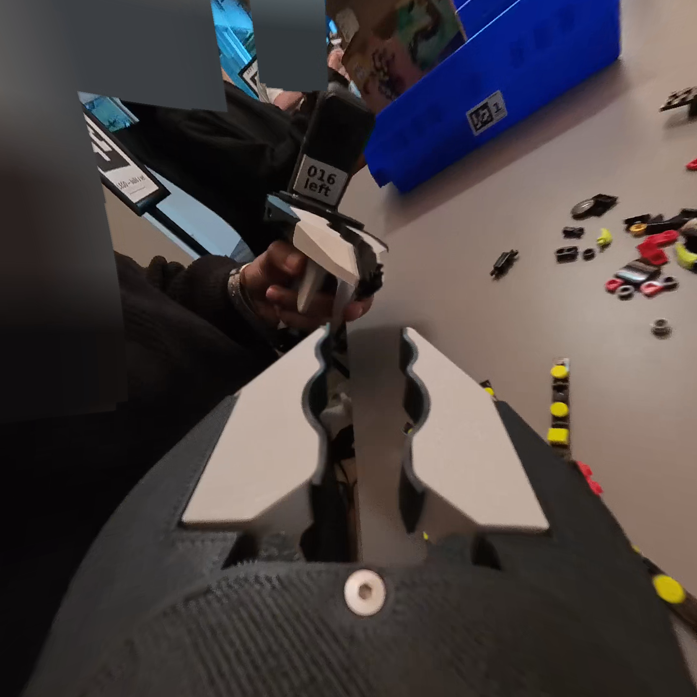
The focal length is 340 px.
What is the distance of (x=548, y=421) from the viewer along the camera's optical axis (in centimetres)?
17.9

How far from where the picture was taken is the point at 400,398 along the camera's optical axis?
25.9 centimetres

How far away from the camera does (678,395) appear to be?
0.489 feet

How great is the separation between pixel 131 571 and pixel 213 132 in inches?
46.79

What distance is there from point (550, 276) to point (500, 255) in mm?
47

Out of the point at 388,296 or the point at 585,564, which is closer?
the point at 585,564

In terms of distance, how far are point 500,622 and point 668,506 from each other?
0.469ft

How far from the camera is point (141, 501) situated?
0.068 metres

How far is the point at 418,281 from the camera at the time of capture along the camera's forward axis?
33.6 cm

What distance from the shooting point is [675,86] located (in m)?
0.271

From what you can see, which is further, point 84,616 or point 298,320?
point 298,320

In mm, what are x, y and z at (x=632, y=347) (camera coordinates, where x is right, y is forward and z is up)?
(155, 174, 1)

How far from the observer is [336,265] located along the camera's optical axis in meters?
0.182

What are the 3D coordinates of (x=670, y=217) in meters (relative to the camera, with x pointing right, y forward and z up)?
(0.205, 0.204, 0.083)

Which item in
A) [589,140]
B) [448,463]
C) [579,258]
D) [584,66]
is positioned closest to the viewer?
[448,463]

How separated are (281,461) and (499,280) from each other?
0.816ft

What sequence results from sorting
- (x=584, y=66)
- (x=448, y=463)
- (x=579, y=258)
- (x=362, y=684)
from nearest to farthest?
1. (x=362, y=684)
2. (x=448, y=463)
3. (x=579, y=258)
4. (x=584, y=66)

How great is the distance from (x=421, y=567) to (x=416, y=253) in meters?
0.355

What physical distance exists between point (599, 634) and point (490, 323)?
0.221 m

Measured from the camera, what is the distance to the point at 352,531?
22.6 centimetres

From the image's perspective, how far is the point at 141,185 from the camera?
0.789 m

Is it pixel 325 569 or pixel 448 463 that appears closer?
pixel 325 569

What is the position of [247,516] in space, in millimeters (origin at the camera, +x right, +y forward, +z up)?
(-19, 64, -32)
